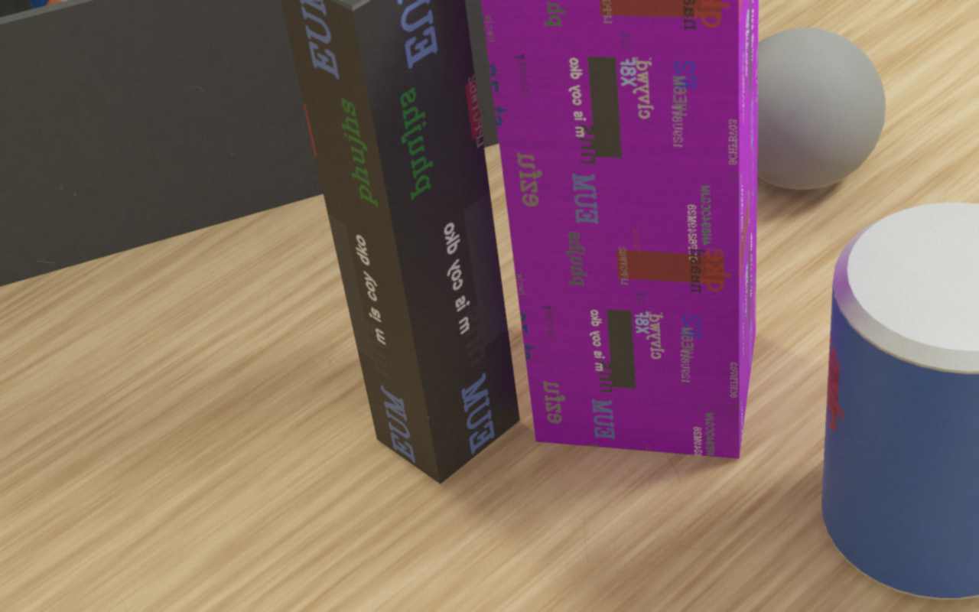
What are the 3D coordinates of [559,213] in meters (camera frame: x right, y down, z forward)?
(0.022, -0.030, 0.511)

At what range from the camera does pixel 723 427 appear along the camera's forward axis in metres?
0.56

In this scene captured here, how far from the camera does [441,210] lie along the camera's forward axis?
51.1 cm

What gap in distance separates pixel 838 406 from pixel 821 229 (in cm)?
18.0

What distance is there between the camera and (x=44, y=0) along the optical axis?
2.540 ft

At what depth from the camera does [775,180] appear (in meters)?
0.66

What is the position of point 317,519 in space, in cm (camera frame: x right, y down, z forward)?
(-6.1, 7.6, 57.1)

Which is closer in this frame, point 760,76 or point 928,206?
point 928,206

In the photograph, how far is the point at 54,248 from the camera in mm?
685

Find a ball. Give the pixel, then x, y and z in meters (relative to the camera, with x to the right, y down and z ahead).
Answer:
(815, 108), at (0.129, -0.078, 0.633)

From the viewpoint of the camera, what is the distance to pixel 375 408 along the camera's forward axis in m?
0.58

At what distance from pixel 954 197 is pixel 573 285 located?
8.54 inches

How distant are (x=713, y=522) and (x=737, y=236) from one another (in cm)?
10.7

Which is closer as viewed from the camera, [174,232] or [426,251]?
[426,251]

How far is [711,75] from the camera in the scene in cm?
46.4

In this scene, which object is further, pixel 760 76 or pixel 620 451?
pixel 760 76

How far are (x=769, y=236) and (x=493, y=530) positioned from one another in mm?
186

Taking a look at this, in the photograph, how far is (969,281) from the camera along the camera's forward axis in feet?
1.53
